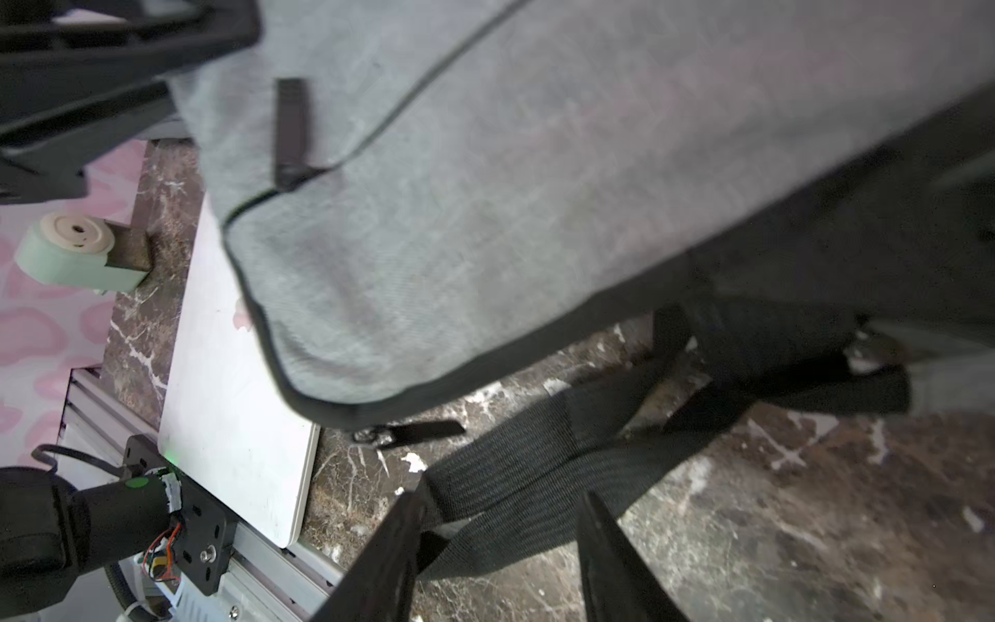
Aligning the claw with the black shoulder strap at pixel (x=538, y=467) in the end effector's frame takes 2.3 cm to the right and 6.8 cm down.
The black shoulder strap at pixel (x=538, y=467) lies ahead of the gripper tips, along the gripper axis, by 7.2 cm.
